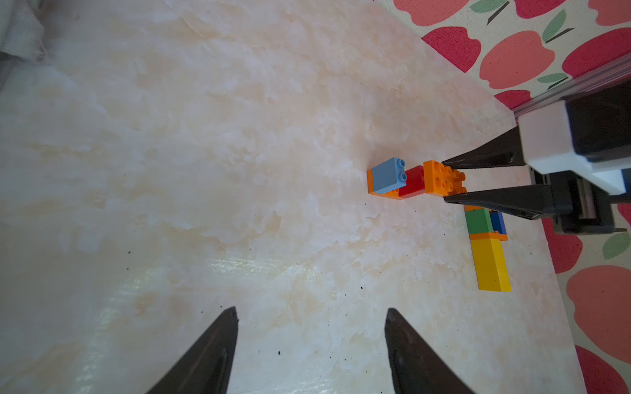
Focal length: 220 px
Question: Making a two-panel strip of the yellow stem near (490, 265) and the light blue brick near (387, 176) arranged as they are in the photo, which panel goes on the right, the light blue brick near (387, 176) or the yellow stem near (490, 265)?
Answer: The yellow stem.

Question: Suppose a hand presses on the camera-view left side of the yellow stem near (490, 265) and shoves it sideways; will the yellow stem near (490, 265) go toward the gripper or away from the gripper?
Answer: Away from the gripper.

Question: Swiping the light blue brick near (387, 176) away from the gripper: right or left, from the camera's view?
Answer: Right.

